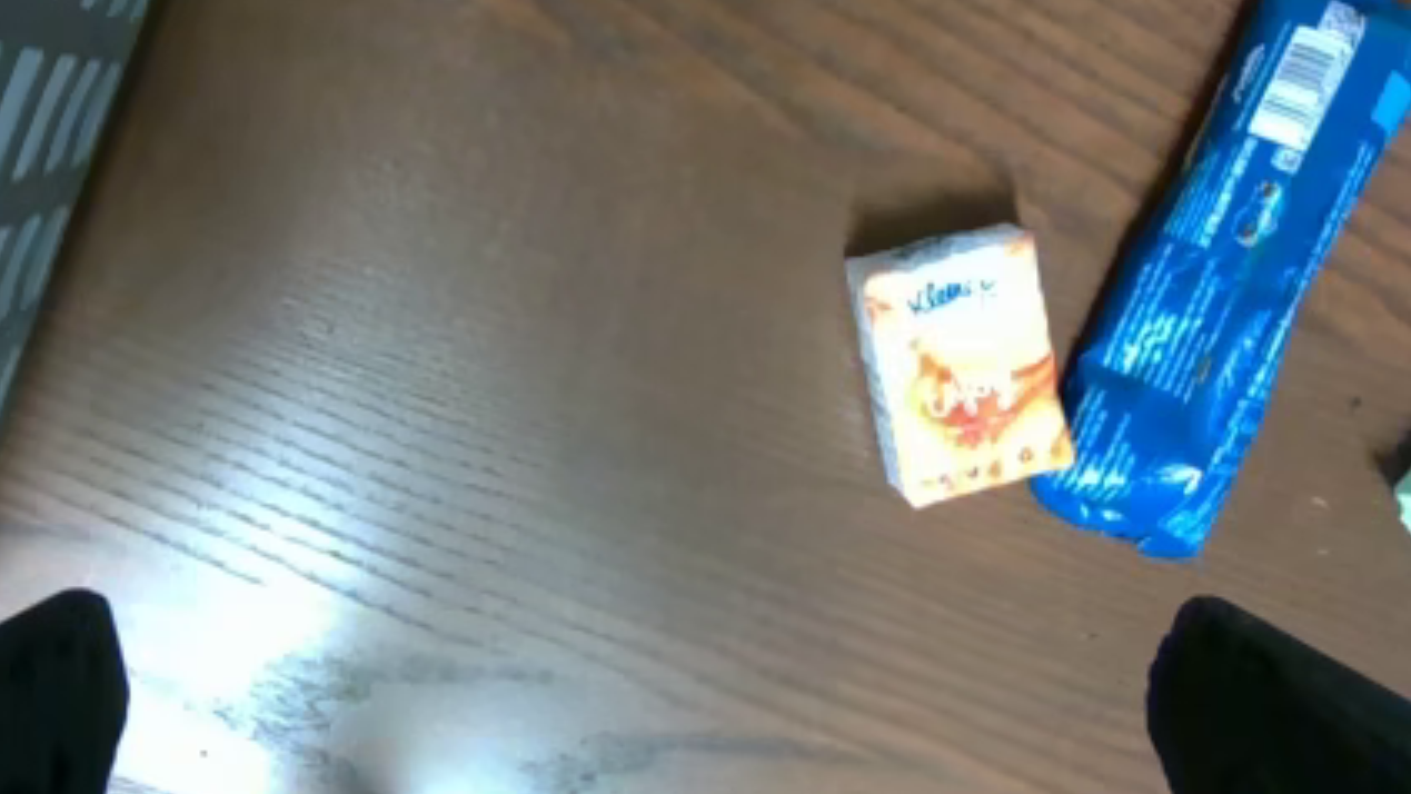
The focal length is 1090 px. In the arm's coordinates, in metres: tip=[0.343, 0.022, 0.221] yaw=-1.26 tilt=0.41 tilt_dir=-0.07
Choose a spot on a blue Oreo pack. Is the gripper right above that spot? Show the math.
Blue Oreo pack: at (1339, 51)
Spot straight below the gripper: (503, 328)
Offset right in the image: about 0.245 m
Offset up in the image: about 0.085 m
Image right, in the arm's axes = (cos(yaw), sin(yaw)) = (cos(-1.26), sin(-1.26)) = (0.306, -0.952)
Image up, in the arm's axes = (-sin(yaw), cos(yaw)) = (0.952, 0.306)
Move = offset right * image right + offset up * image up = 0.245 * (0.306, -0.952) + 0.085 * (0.952, 0.306) = (0.156, -0.207) m
Goal = tip + move = (0.343, 0.022) + (0.156, -0.207) = (0.499, -0.185) m
Distance to move = sqrt(0.156^2 + (-0.207)^2) = 0.259 m
Lined up (within 0.02 m)? 0.259 >= 0.02, so no
